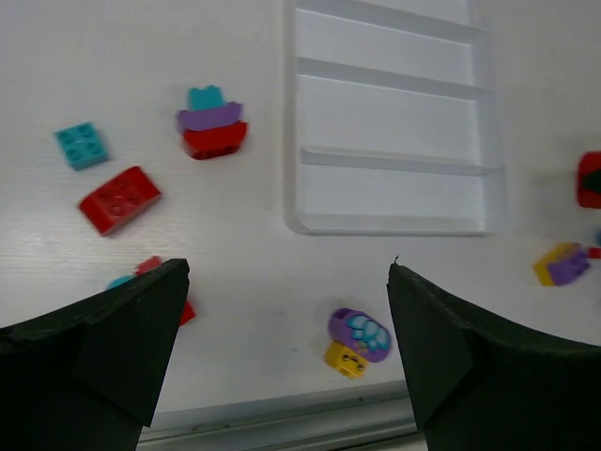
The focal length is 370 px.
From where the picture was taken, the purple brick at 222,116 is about 34.4 centimetres away.
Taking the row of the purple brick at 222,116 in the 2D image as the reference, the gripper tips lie below it.
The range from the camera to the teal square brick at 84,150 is 31.5 centimetres.
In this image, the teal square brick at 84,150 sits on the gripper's left.
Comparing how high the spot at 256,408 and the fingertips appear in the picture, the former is lower.
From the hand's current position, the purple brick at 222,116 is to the left.
